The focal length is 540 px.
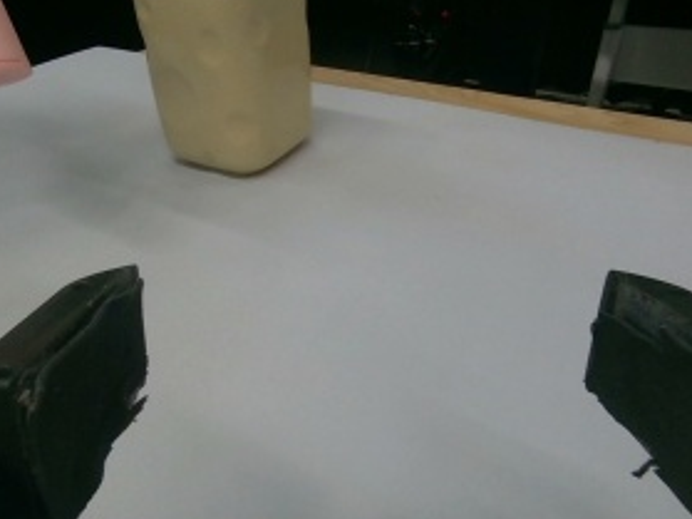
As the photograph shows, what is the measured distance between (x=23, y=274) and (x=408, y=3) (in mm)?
1655

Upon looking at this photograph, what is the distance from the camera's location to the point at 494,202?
312 millimetres

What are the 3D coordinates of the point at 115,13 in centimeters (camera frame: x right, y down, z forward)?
(-36.9, -39.2, 84.1)

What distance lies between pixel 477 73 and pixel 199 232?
1730 millimetres

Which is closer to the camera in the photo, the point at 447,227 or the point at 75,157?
the point at 447,227

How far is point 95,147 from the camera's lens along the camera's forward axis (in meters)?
0.392

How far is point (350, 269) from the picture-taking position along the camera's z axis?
0.864 ft

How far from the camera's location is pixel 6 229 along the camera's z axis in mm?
303

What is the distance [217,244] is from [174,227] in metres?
0.033

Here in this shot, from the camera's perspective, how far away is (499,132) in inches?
15.37

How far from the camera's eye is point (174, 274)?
0.867ft

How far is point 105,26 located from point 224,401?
0.836 m

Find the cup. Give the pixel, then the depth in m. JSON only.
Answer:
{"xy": [229, 70], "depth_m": 0.298}

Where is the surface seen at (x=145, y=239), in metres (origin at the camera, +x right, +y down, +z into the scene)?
(-0.110, -0.011, 0.290)

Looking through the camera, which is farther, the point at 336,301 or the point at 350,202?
the point at 350,202

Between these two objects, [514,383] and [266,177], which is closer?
[514,383]

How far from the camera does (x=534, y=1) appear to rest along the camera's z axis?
154.5 cm

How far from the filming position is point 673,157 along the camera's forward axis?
351 mm
